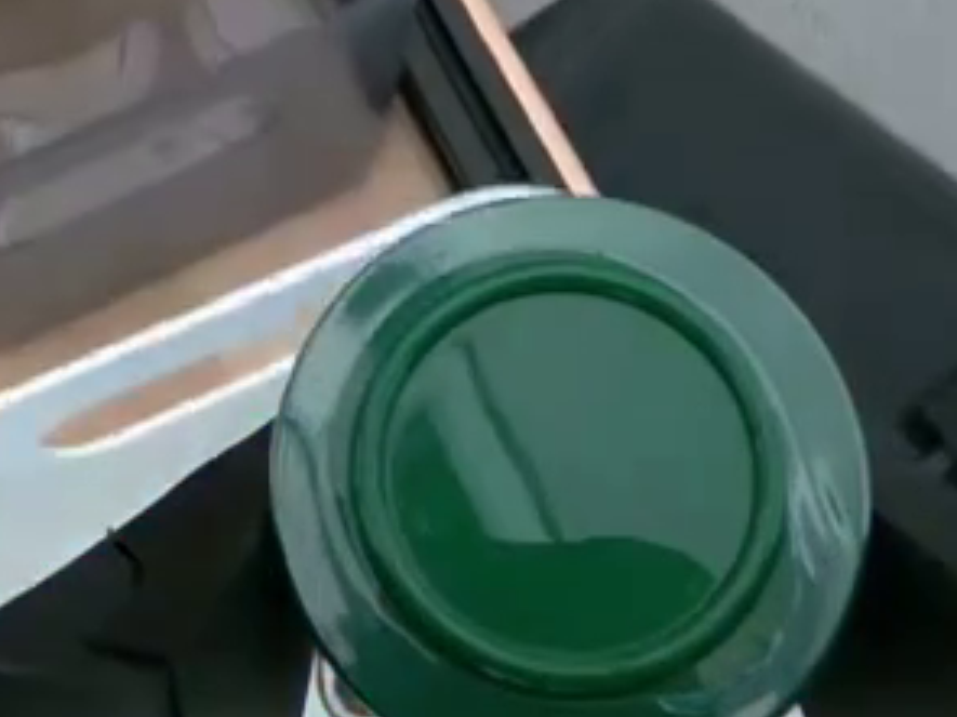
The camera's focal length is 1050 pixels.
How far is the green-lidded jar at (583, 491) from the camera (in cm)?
7.7
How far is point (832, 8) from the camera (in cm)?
128.4
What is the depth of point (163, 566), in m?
0.070
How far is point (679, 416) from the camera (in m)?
0.076
